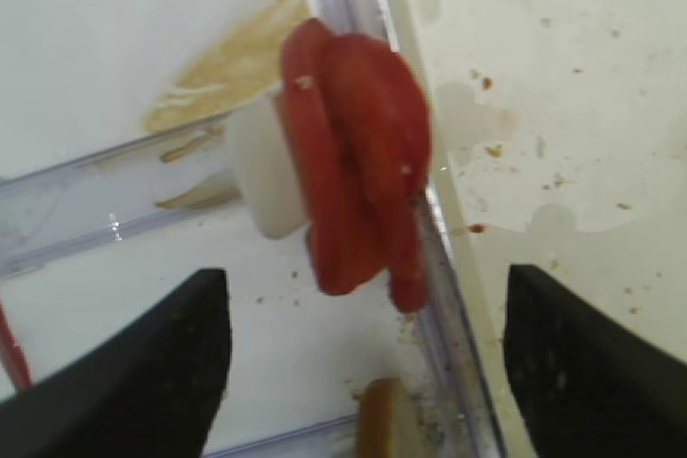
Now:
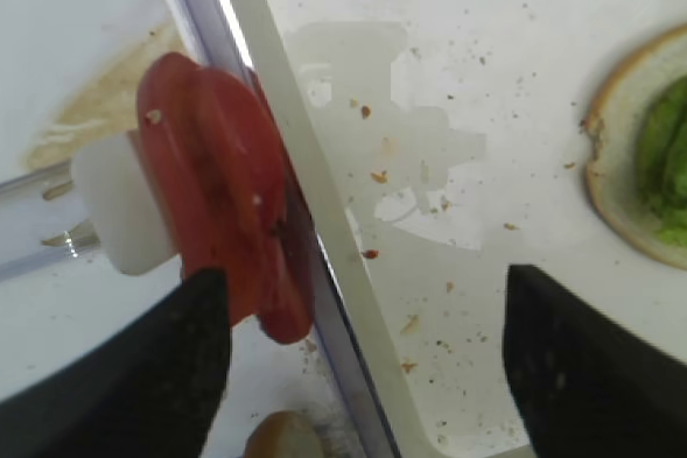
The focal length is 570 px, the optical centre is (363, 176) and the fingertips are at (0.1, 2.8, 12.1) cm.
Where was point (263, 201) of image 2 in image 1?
[411, 170]
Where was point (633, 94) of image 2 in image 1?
out of view
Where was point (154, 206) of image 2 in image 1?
[292, 172]
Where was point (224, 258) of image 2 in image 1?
[346, 226]
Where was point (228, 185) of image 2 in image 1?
[358, 154]
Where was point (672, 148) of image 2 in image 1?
out of view
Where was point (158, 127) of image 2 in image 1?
[306, 93]
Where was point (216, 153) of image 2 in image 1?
[355, 121]
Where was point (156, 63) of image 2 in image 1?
[300, 28]
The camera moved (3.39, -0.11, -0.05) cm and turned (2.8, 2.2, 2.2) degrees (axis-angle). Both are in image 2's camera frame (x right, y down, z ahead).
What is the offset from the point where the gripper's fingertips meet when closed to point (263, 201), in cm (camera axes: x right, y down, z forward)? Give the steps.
Match in image 1: (411, 170)
Lens distortion: small
With the camera's turn undone = (411, 170) rotated by (-2.8, -2.2, -2.2) degrees = (389, 196)
Parallax in x = 389 - 263 = 126 px
Pixels from centre = 389 - 363 = 26 px
Depth = (focal length * move right - pixels from centre * move ahead) / parallax = (570 * 3.39 - 26 * (-0.05)) / 126 = (1932.3 - (-1.3)) / 126 = 1933.6 / 126 = 15.3 cm
Right of the camera = (x - centre x) * depth / focal length = (263 - 363) * 15.3 / 570 = -2.7 cm
Down from the camera = (y - centre y) * depth / focal length = (201 - 176) * 15.3 / 570 = 0.7 cm
Offset = (right, down, depth) - fingertips = (-2.7, 0.7, 15.3) - (0.1, 2.8, 12.1) = (-2.8, -2.1, 3.2) cm
Between the fingers? no
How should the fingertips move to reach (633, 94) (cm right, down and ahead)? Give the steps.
Match in image 1: out of view, so can't triangulate
Depth: about 19.1 cm
Right of the camera = (x - centre x) * depth / focal length = (633 - 363) * 19.1 / 570 = 9.0 cm
Down from the camera = (y - centre y) * depth / focal length = (94 - 176) * 19.1 / 570 = -2.7 cm
Offset = (right, down, depth) - fingertips = (9.0, -2.7, 19.1) - (0.1, 2.8, 12.1) = (8.9, -5.5, 7.0) cm
Between the fingers? no
